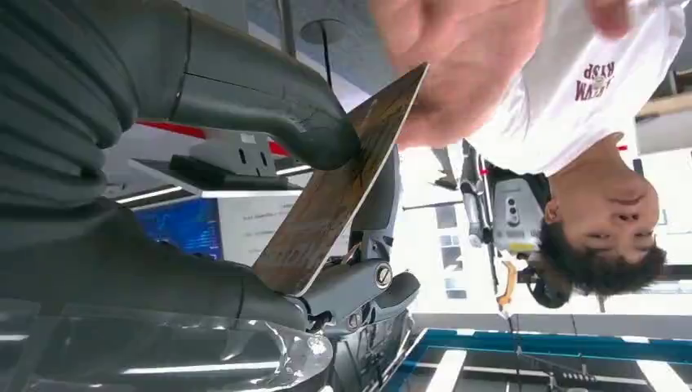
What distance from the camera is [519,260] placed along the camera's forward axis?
1735 mm

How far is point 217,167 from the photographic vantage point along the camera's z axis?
104.0 centimetres

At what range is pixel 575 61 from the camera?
0.59m

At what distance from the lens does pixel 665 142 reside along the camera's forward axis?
2228mm

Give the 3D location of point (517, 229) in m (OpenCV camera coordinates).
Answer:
(0.814, 0.146, 1.674)

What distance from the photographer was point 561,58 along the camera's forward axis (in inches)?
23.23

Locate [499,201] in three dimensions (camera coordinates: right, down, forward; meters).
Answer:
(0.751, 0.014, 1.736)

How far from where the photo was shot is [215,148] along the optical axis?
1058 mm

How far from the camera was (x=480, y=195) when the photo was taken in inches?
77.18

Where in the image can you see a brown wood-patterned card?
(340, 181)

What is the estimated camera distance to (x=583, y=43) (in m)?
0.57
